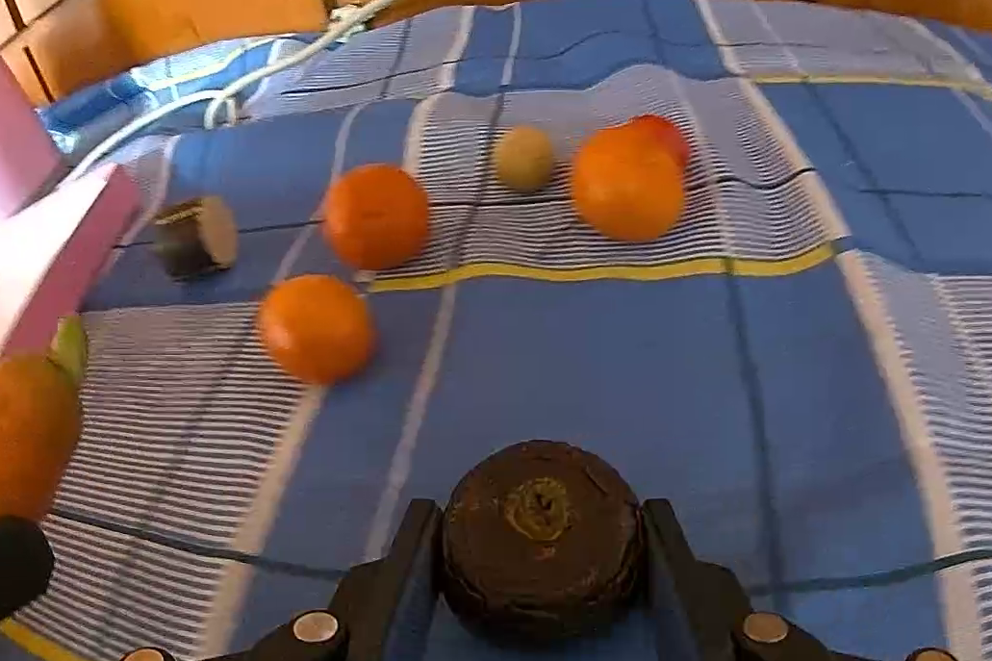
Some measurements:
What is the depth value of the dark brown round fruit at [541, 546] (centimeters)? Approx. 10.3 cm
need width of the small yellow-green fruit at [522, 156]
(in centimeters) Approx. 2.5 cm
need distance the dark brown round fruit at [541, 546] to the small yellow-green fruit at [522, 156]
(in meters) Approx. 0.166 m
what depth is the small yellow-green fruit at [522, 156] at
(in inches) Approx. 8.8 in
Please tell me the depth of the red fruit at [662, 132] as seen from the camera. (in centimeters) Approx. 20.1 cm
